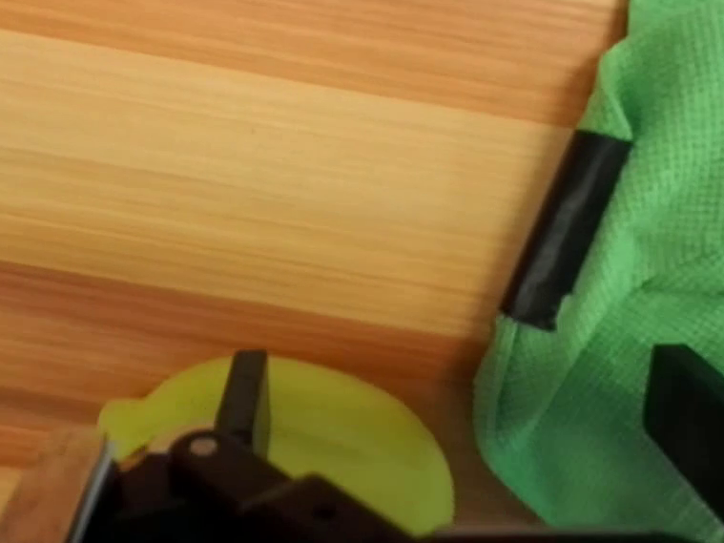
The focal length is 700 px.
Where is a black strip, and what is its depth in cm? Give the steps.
Position in the image: (568, 229)
Edge pixels: (524, 324), (605, 135)
Span in pixels = √((605 − 524)² + (324 − 135)²) = 206 px
Real span ≈ 5.2 cm
Depth = focal length × real span / span in pixels = 700 × 5.2 / 206 = 17.7 cm
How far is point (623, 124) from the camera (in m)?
0.177
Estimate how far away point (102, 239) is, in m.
0.196
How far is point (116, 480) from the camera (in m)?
0.111
